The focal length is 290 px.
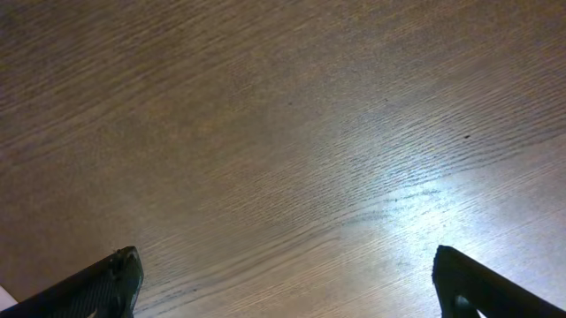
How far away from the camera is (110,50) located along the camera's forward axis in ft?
0.607

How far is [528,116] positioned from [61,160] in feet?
1.191

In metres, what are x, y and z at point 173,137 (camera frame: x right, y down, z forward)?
(-0.077, -0.015, 0.207)

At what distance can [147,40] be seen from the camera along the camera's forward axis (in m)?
0.185

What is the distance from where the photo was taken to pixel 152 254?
0.772 feet

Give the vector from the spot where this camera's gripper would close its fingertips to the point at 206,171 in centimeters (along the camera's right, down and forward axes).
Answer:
(-5.6, -2.4, 12.3)

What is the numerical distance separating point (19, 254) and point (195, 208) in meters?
0.141

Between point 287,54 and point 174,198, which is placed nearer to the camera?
point 287,54

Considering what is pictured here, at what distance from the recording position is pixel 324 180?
23.1 centimetres

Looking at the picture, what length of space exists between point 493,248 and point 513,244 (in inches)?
0.79

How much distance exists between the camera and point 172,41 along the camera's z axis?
187mm

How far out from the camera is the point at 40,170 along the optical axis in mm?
203

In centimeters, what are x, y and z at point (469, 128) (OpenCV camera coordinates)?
(15.3, -2.4, 23.1)

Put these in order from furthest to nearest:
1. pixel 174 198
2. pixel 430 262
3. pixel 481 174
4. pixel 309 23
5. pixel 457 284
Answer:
pixel 430 262 > pixel 481 174 > pixel 174 198 > pixel 309 23 > pixel 457 284

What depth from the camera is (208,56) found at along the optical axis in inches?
7.58

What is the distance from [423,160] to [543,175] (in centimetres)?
11.9

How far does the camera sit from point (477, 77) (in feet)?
0.715

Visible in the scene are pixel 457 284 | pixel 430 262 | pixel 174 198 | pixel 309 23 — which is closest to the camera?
pixel 457 284

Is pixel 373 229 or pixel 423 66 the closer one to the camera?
pixel 423 66

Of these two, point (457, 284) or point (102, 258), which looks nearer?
point (457, 284)

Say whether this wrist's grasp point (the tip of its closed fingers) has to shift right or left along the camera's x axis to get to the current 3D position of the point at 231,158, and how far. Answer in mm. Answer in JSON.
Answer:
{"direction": "left", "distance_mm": 37}

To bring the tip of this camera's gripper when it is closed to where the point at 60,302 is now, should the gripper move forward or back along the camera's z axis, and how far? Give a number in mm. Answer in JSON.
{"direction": "back", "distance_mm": 33}

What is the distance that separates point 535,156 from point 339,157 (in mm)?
176

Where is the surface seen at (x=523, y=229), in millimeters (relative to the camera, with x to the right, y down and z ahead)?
(231, 68, 270)

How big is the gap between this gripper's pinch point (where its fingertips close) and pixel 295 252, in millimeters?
163

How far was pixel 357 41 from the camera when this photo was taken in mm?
200

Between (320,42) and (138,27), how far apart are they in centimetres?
12.0
